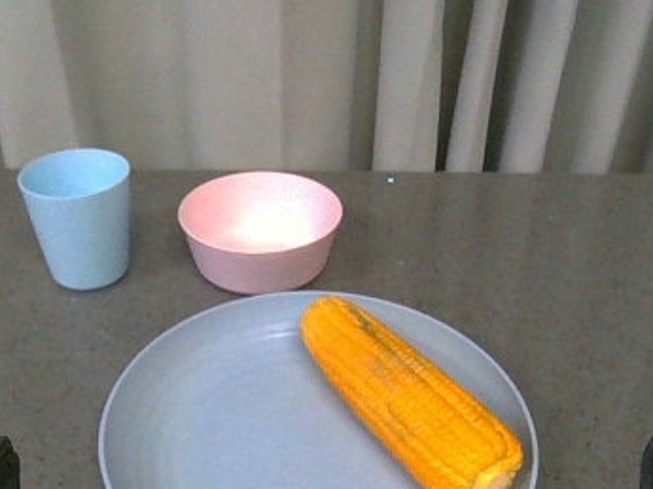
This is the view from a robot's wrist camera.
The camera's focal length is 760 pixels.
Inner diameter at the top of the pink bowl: 11 cm
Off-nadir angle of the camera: 60°
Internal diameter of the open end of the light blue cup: 7 cm
